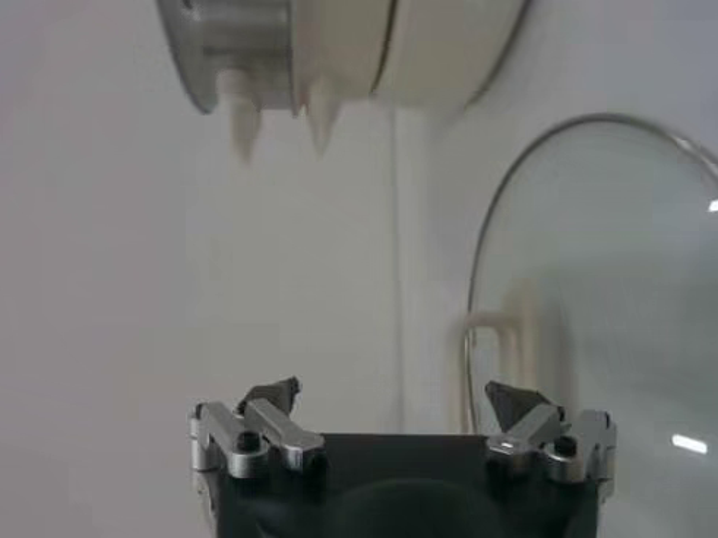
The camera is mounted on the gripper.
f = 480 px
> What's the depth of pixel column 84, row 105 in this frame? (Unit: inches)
25.3
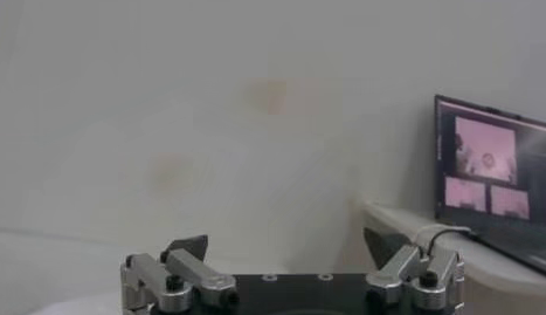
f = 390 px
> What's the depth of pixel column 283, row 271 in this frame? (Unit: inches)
30.2
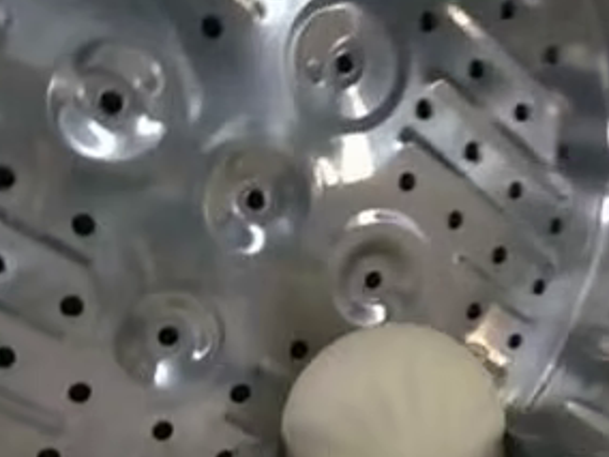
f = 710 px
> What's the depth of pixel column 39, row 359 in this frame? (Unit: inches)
8.5
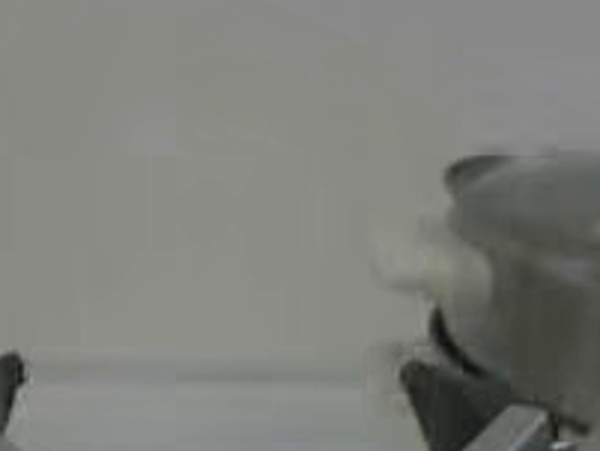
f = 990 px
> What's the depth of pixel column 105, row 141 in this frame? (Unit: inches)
29.3
